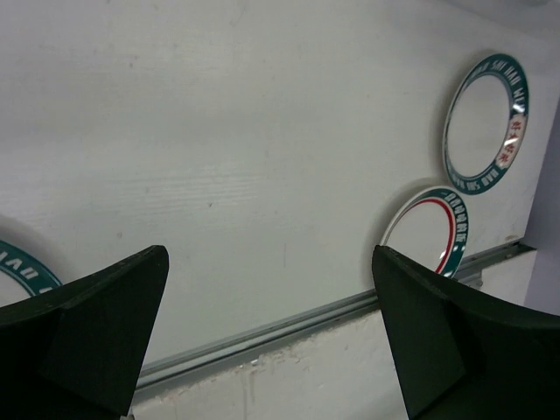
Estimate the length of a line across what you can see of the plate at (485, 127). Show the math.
Actual size ≈ 19.9 cm
Edge pixels: (463, 192), (508, 55)
Apparent size = √((508 − 463)² + (192 − 55)²) = 144 px
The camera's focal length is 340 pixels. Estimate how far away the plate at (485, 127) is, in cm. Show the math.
Distance from the camera = focal length × actual size / apparent size = 340 × 19.9 / 144 = 47.0 cm
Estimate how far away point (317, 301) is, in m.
0.448
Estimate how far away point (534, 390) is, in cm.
5.9
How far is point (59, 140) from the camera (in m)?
0.258
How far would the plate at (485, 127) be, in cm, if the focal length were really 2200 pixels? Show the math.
Distance from the camera = focal length × actual size / apparent size = 2200 × 19.9 / 144 = 304.0 cm
